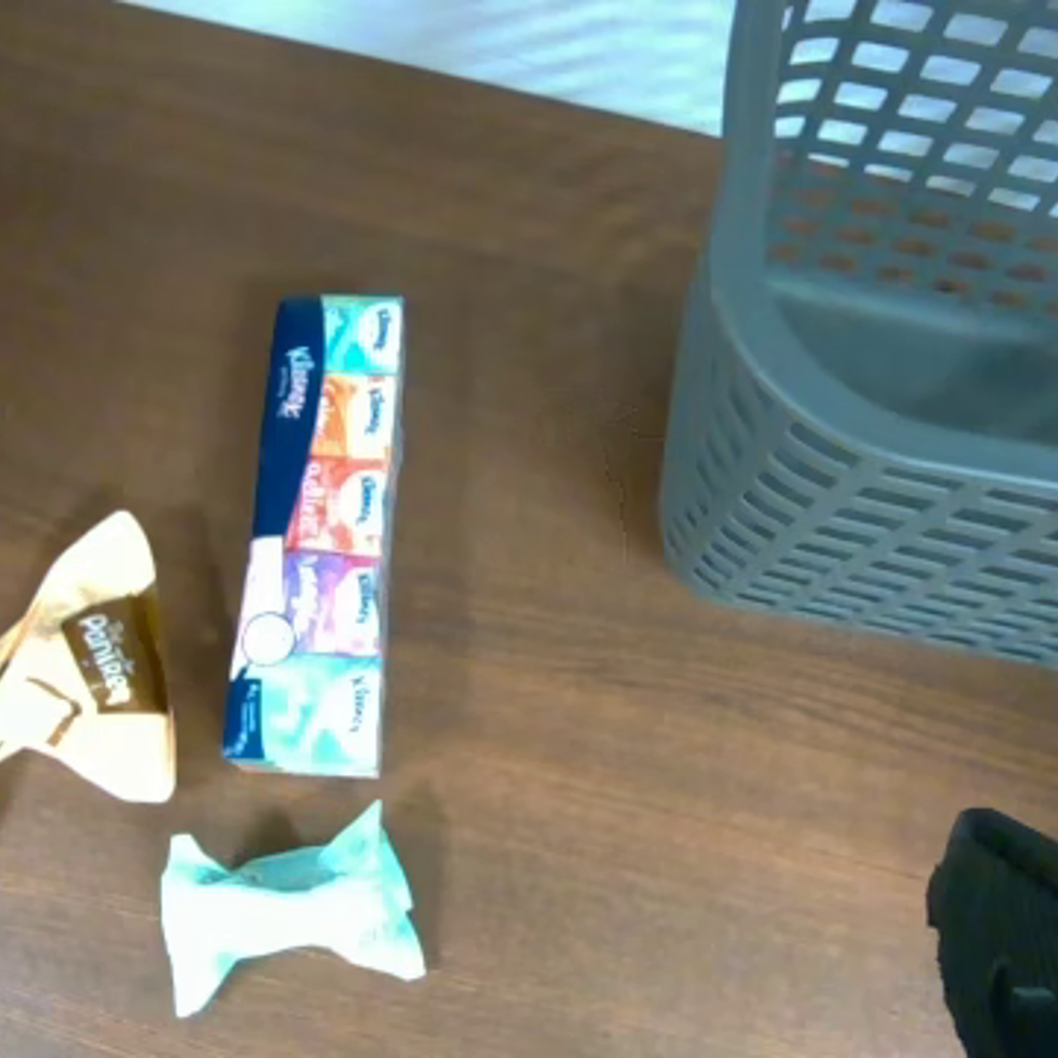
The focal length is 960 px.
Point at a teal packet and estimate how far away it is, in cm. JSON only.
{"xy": [310, 897], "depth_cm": 43.3}
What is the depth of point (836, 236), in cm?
58.0
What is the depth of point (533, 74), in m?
0.688
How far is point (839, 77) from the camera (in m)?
0.492
